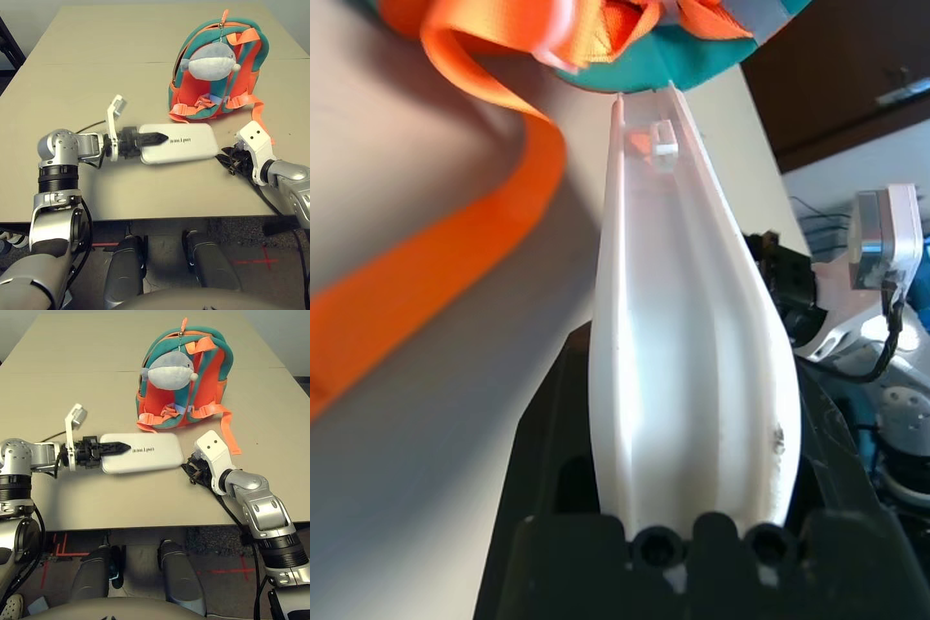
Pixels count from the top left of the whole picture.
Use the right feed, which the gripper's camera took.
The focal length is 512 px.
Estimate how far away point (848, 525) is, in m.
0.064
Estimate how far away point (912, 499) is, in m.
0.382
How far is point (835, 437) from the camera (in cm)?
8.1
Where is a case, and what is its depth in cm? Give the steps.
Position in the image: (678, 297)
Edges: (594, 315), (777, 311)
Size in the image = √((777 - 594)² + (315 - 311)²) = 183 px
Physical size ≈ 3.1 cm
Depth = focal length · physical size / size in the image = 512 · 3.1 / 183 = 8.7 cm
